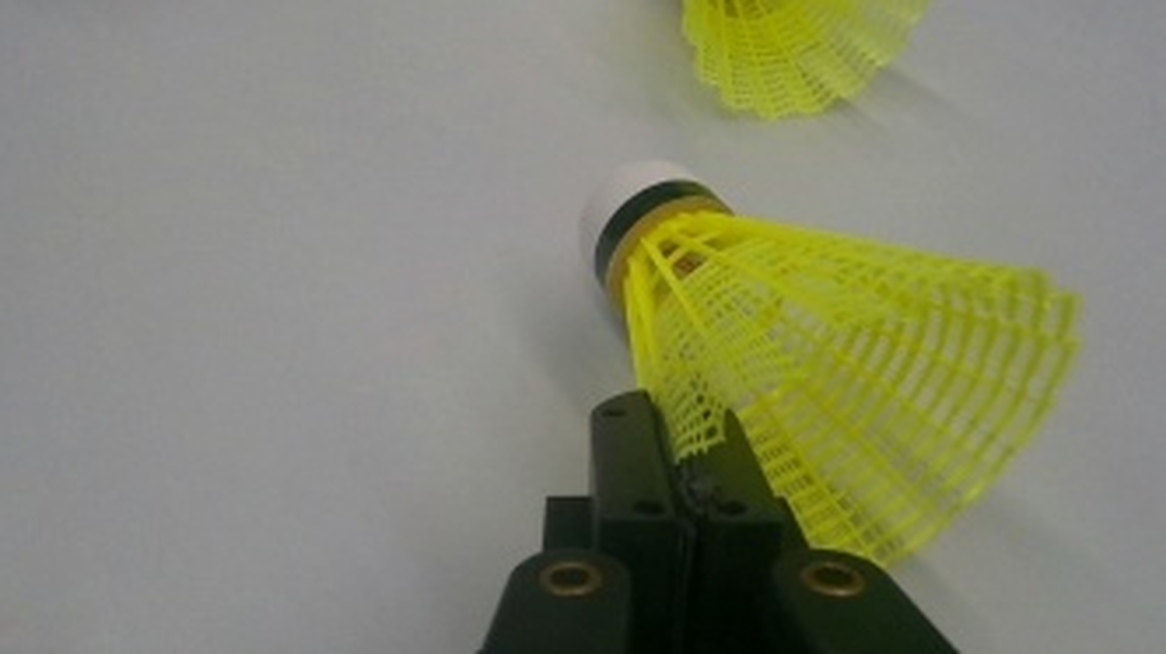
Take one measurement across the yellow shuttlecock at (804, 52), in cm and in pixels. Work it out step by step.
Real size ≈ 5.3 cm
Edges: (698, 52), (901, 52)
Size in the image = 901 - 698 = 203 px
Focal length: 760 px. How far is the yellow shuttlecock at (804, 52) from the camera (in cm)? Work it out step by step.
Depth = focal length × real size / size in the image = 760 × 5.3 / 203 = 19.8 cm
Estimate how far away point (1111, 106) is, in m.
0.22
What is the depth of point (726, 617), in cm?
7.7
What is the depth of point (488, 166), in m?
0.18
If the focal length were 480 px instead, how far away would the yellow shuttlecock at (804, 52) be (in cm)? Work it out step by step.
Depth = focal length × real size / size in the image = 480 × 5.3 / 203 = 12.5 cm
